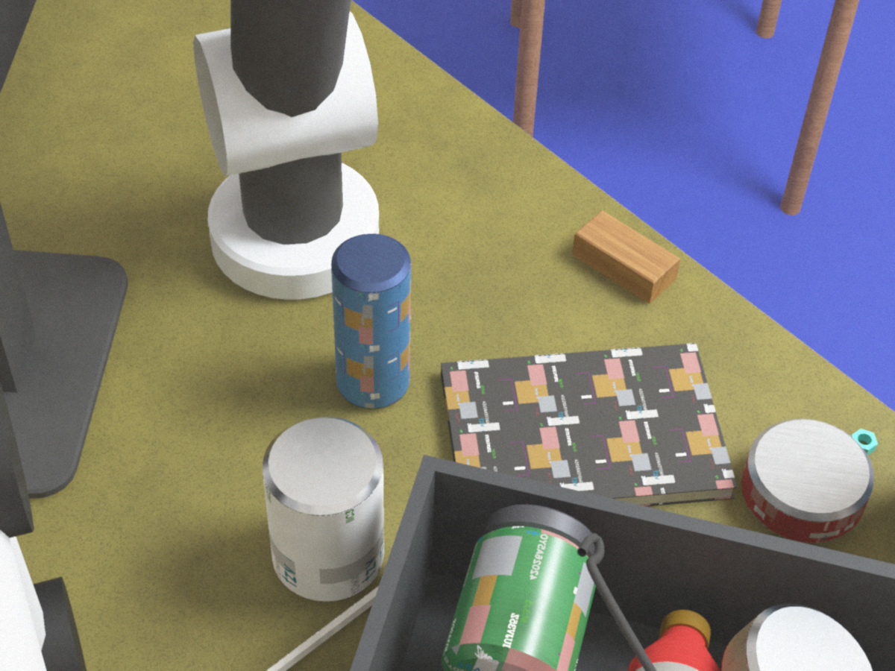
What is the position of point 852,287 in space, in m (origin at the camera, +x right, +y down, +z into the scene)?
(0.540, -0.064, 2.097)

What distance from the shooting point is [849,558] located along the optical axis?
0.92 m

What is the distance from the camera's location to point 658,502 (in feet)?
3.55

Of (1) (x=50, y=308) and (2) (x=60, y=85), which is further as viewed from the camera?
(2) (x=60, y=85)

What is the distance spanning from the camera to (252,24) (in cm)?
98.2

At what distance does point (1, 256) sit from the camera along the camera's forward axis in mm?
1061

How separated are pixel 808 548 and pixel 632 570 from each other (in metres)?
0.11

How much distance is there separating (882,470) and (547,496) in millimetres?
297

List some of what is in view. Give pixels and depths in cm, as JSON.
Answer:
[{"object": "jar", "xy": [523, 595], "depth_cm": 86.7}]

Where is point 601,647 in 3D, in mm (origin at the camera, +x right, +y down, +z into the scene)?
(99, 200, 1008)

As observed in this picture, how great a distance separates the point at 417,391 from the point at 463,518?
0.585ft

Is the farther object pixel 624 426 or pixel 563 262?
pixel 563 262

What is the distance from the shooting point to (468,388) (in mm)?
1126

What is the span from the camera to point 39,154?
1289 millimetres

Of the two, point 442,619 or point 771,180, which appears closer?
point 442,619

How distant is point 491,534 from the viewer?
903mm

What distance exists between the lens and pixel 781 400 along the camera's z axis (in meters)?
1.14

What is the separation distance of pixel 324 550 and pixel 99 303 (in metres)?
0.31
